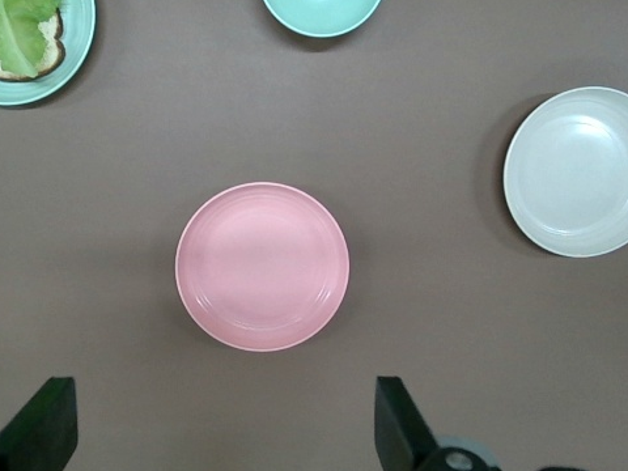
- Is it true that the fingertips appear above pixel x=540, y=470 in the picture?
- Yes
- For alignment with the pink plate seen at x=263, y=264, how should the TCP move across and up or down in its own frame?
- 1.5 centimeters to the right, then 5.6 centimeters down
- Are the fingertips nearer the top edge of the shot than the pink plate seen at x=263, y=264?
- No
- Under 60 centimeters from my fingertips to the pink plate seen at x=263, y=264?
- Yes
